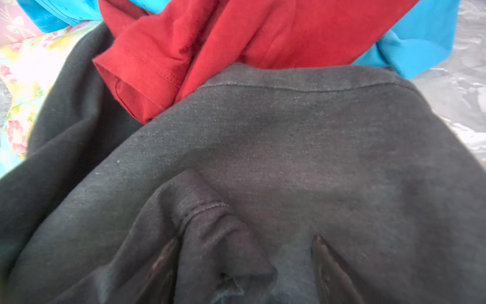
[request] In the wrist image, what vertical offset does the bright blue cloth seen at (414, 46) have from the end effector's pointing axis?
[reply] Around 9.4 centimeters up, I think.
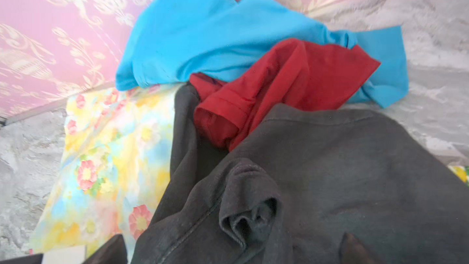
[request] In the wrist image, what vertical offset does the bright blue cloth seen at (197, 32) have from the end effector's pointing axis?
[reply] Around 5.1 centimeters up, I think.
